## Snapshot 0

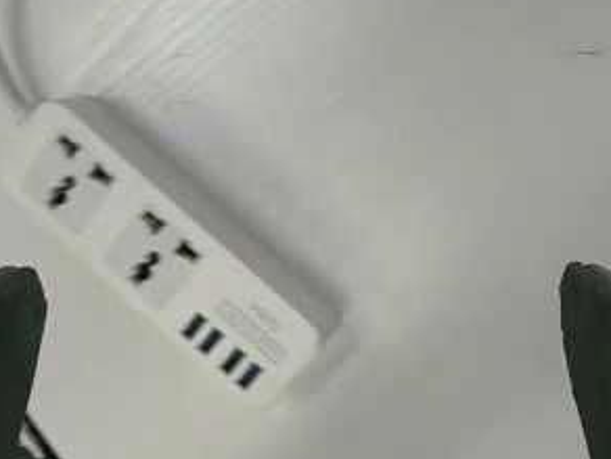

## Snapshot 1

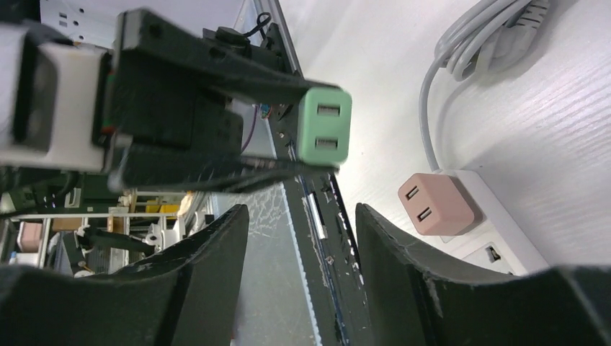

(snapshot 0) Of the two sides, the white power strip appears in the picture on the left.
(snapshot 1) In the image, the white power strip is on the right.
